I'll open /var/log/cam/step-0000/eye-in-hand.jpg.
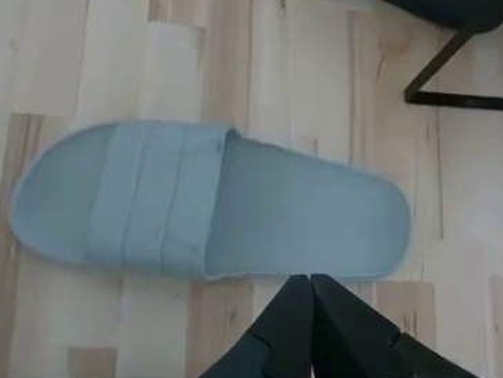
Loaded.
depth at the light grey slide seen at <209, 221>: 25.1cm
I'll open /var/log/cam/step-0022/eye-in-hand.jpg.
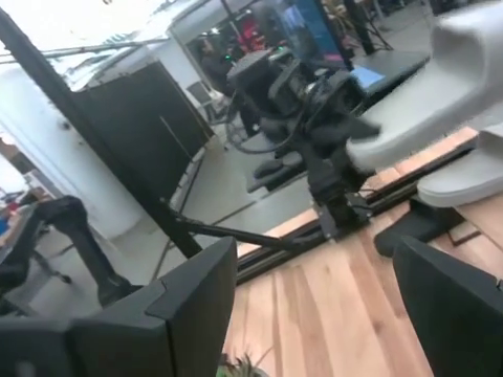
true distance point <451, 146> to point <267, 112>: 63.4cm
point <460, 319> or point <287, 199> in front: point <460, 319>
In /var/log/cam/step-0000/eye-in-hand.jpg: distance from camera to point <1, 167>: 31.3cm
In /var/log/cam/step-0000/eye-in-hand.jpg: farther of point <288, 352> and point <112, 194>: point <112, 194>
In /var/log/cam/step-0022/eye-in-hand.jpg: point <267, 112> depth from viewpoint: 44.2cm
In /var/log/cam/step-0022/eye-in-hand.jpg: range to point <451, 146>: 83.4cm
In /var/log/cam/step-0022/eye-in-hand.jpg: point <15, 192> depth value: 403.9cm
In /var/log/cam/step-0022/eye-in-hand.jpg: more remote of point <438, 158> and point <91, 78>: point <91, 78>
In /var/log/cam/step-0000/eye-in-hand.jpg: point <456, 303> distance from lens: 31.8cm
